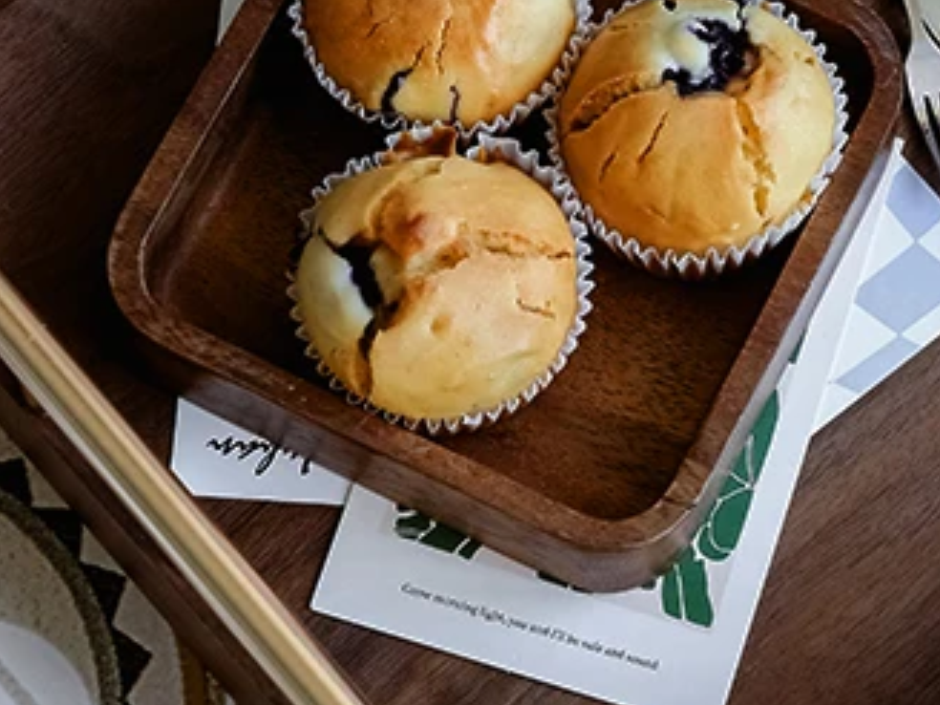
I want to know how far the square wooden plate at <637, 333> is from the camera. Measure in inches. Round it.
roughly 36 in
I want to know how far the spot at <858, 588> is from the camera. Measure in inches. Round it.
roughly 36 in
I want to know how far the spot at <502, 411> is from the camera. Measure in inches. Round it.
roughly 36 in
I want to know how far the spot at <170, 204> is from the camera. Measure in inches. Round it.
roughly 35 in
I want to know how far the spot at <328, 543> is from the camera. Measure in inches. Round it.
roughly 36 in
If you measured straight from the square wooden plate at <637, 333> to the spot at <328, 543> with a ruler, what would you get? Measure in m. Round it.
roughly 0.08 m
